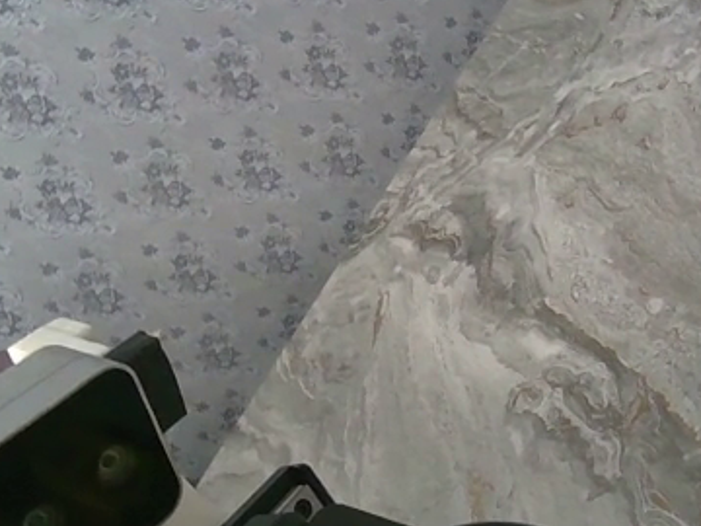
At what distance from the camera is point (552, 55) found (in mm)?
630

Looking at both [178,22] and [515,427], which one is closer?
[515,427]

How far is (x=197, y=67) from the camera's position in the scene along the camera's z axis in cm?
68.4

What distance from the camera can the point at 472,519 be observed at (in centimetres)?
44.8

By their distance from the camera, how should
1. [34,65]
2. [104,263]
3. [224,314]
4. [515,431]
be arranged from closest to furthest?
1. [515,431]
2. [34,65]
3. [104,263]
4. [224,314]

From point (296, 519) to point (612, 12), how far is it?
20.81 inches

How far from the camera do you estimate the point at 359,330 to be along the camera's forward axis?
2.139 feet

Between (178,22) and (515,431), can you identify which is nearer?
(515,431)

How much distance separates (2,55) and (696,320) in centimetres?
54.5

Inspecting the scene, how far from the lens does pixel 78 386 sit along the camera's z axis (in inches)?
6.21

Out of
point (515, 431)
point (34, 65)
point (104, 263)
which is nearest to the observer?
point (515, 431)

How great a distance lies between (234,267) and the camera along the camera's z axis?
2.436 ft

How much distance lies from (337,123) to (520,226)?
0.852 ft

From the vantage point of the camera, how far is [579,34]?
614 mm

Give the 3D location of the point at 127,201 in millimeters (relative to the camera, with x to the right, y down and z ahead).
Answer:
(-192, -52, 690)

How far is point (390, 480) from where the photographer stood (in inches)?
20.61

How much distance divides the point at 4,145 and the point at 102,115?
0.257 ft

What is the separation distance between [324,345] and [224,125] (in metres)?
0.216

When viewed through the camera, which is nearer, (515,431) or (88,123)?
(515,431)

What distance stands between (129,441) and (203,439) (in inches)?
24.76

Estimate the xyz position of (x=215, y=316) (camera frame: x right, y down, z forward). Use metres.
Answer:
(-0.129, 0.053, 0.747)

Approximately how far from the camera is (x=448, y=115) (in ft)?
2.351

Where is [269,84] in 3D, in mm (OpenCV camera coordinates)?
(-71, -160, 712)
